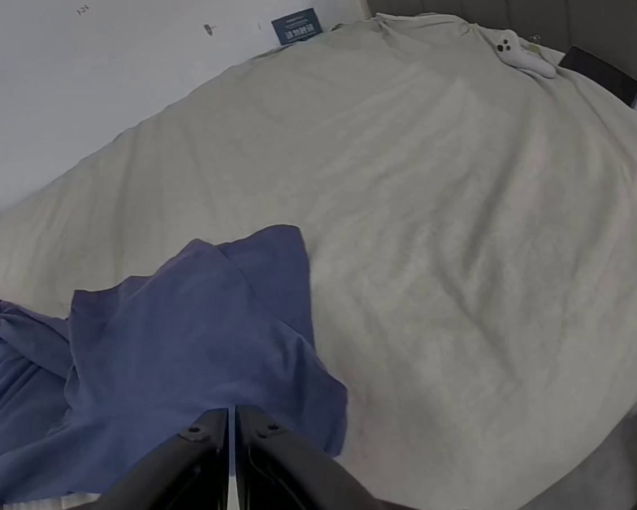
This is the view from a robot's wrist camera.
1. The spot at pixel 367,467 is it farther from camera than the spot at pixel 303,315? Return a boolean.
False
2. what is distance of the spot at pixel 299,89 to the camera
About 59.8 centimeters
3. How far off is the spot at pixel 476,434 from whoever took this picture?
About 17.0 centimeters
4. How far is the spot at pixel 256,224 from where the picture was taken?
About 34.5 centimeters
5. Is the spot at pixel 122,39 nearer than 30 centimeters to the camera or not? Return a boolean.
False
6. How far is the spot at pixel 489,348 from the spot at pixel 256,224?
About 25.5 centimeters
